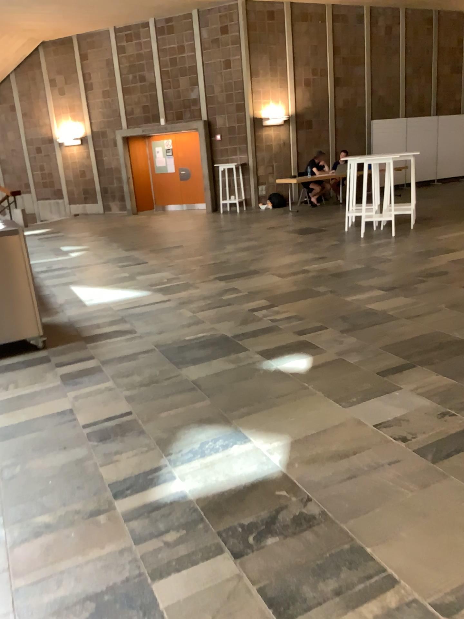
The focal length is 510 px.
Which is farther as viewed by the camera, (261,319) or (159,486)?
(261,319)

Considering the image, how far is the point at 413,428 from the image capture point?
265 centimetres

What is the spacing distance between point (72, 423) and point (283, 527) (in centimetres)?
152

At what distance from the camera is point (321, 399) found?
121 inches

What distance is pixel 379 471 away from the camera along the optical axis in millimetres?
2344

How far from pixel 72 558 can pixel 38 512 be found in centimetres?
37

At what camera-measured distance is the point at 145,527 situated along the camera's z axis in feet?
6.97

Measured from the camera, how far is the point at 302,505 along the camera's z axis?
2172mm

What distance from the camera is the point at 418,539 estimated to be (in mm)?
1937

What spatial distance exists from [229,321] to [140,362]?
1.02 metres

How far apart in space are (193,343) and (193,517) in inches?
81.6

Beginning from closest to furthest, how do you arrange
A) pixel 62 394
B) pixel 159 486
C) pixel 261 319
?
pixel 159 486 < pixel 62 394 < pixel 261 319

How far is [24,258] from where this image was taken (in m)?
4.13

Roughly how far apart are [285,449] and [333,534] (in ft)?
2.03

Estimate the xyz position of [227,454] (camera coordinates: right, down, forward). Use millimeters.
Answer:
(-19, 763, 2584)

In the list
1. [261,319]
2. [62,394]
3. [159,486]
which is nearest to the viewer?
[159,486]

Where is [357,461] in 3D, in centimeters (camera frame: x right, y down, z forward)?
(60, 75, 243)

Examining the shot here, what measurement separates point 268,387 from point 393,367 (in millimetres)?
843

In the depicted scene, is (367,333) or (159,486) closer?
(159,486)

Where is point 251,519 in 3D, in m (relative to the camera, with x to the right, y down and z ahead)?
(0.08, 0.89, 2.11)

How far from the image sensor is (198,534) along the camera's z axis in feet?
6.75

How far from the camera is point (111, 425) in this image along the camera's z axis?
2.96 meters
